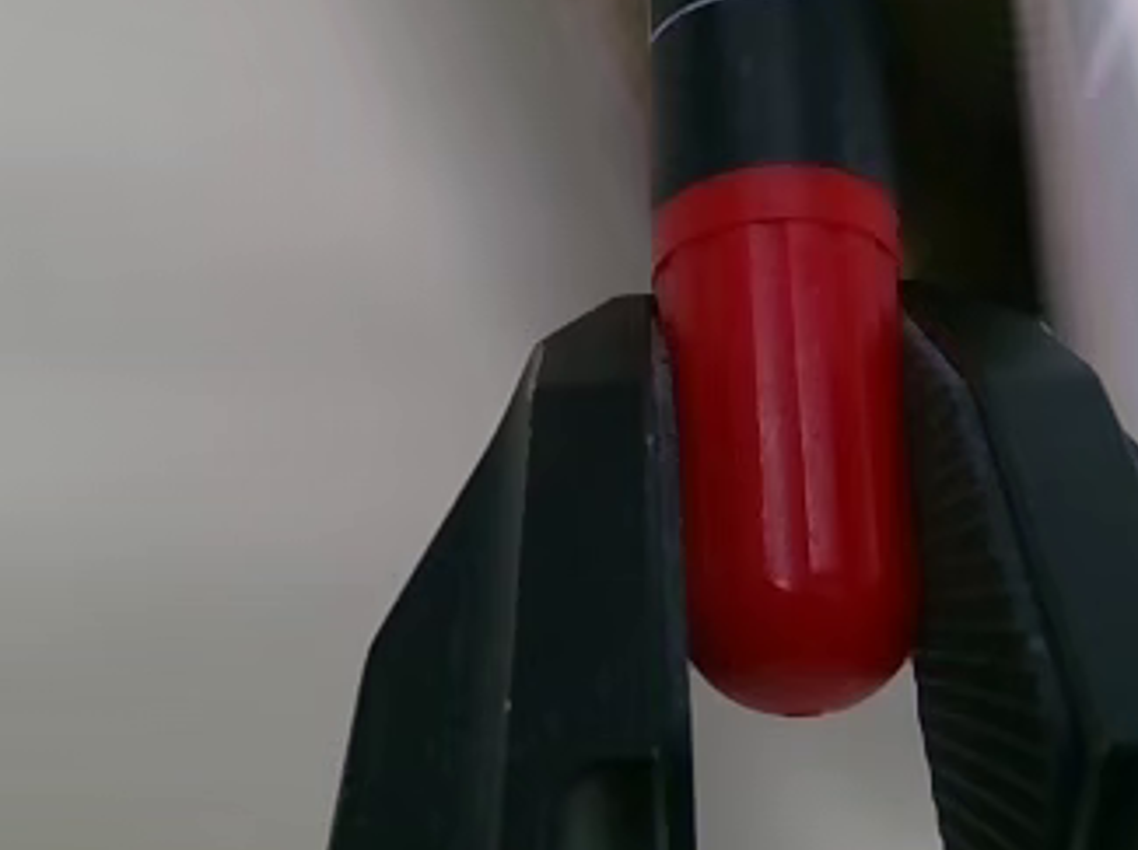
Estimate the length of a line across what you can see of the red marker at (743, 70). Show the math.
Real span: about 1.7 cm
Edge pixels: (654, 75), (885, 64)
Span in pixels = sqrt((885 - 654)^2 + (75 - 64)^2) = 231 px
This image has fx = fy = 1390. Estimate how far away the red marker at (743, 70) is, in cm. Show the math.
Distance = focal length * real span / span in pixels = 1390 * 1.7 / 231 = 10.2 cm
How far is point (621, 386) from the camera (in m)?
0.08
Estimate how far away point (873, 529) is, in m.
0.08
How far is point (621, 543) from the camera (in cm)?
6.8
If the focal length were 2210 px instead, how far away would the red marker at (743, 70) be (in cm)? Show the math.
Distance = focal length * real span / span in pixels = 2210 * 1.7 / 231 = 16.3 cm
